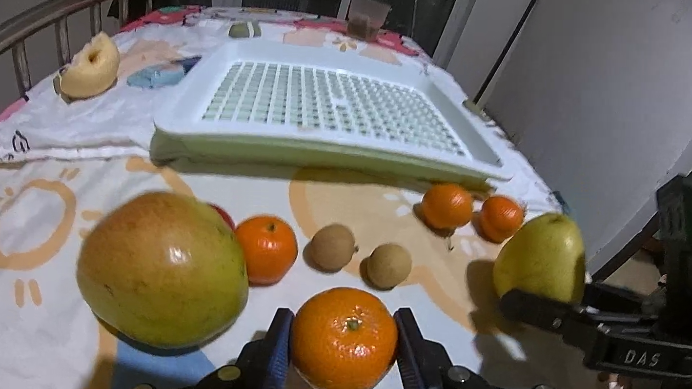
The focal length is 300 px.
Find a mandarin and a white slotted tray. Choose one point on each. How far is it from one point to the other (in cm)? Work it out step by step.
Mandarin: at (345, 340), depth ≈ 9.3 cm
White slotted tray: at (328, 147), depth ≈ 19.6 cm
Gap in the image plane ≈ 9.5 cm
Depth gap = 19.6 - 9.3 = 10.3 cm
Straight-line distance = √(gap in the image plane² + depth gap²) = √(9.5² + 10.3²) = 14.0 cm
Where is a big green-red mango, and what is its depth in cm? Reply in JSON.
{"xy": [162, 276], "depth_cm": 8.9}
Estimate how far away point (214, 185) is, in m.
0.199
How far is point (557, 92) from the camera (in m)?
1.263
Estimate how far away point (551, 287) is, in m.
0.139
